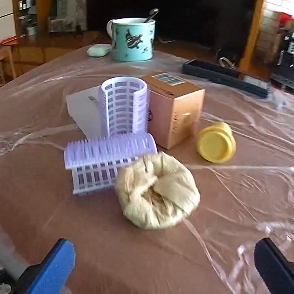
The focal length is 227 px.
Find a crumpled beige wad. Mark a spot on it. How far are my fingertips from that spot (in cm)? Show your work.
Where the fingertips would meet: at (167, 243), depth ≈ 12.9 cm
Crumpled beige wad: at (157, 191), depth ≈ 15.8 cm
Forward = object depth - fingertip depth = 15.8 - 12.9 = 2.9 cm
Right of the fingertips ≈ -0.7 cm
Down from the fingertips ≈ -2.9 cm
Distance = sqrt(forward^2 + right^2 + down^2) = sqrt(2.9^2 + (-0.7)^2 + (-2.9)^2) = 4.2 cm
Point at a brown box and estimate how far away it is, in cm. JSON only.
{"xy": [176, 109], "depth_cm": 19.8}
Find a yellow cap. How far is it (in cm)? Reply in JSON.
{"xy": [216, 143], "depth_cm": 20.6}
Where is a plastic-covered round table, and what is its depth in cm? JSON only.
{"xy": [268, 212], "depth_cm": 18.6}
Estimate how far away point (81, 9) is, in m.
1.622
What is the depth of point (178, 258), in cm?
15.4
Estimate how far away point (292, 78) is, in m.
1.092
